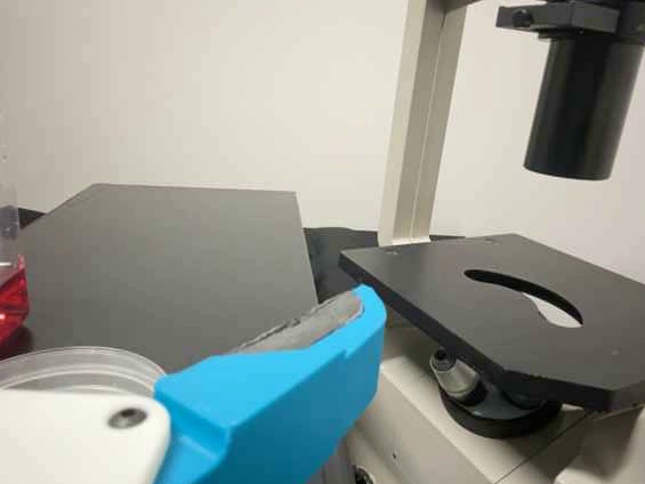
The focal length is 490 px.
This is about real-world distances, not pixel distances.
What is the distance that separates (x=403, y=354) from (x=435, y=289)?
0.102 metres

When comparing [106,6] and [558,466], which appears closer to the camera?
[558,466]

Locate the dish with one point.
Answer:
(61, 369)

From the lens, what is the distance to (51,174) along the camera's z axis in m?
1.087

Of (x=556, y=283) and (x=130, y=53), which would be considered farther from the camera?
(x=130, y=53)

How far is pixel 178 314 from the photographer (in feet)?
1.006

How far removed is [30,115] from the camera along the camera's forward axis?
3.419 ft

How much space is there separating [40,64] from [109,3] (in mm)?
191

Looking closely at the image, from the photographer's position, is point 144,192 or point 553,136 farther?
point 144,192

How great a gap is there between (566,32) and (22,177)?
1.143 metres

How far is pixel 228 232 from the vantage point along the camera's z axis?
46.7 cm

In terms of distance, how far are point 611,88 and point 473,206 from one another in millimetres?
881

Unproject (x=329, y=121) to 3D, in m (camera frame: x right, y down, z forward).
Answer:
(0.015, -0.260, 1.068)

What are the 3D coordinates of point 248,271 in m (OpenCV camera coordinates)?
(-0.057, 0.022, 0.381)

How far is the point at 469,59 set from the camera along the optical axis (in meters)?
1.017

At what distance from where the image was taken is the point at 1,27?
3.212 feet

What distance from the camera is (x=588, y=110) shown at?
0.879 feet

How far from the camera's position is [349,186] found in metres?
1.120
